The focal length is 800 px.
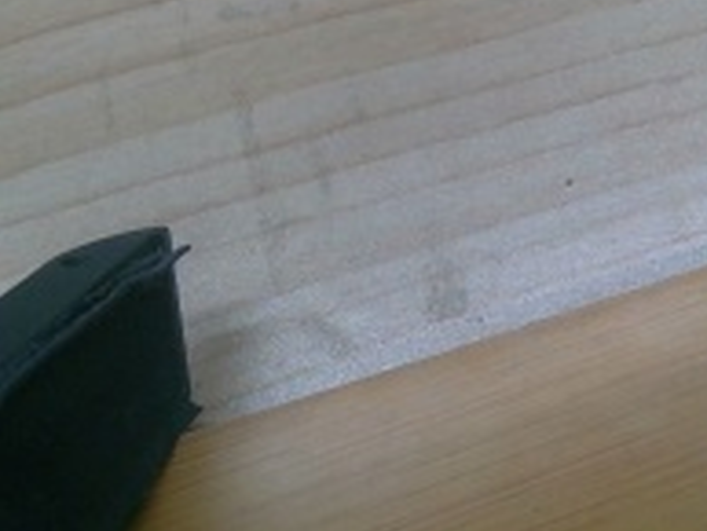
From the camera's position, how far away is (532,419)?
9.2 centimetres

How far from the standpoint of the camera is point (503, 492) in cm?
9.0

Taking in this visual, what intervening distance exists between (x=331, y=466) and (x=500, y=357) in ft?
0.076

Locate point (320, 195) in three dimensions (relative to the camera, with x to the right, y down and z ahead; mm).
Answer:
(-4, -10, 114)

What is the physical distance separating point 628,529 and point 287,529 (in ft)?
0.123

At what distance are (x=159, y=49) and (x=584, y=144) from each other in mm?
66

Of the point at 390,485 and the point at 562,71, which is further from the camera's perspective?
the point at 562,71

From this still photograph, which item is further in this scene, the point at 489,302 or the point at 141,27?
the point at 141,27

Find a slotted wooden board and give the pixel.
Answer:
(584, 470)

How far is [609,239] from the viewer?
108 millimetres

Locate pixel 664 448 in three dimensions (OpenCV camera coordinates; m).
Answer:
(0.036, 0.021, 0.089)

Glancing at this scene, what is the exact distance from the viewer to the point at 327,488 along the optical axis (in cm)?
9.2

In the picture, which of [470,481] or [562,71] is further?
[562,71]

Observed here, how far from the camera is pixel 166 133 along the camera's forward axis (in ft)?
0.394

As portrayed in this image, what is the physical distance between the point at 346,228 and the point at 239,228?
0.048ft

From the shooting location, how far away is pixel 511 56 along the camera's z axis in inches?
4.72

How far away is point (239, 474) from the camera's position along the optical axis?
0.308 ft

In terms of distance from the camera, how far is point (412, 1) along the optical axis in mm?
125
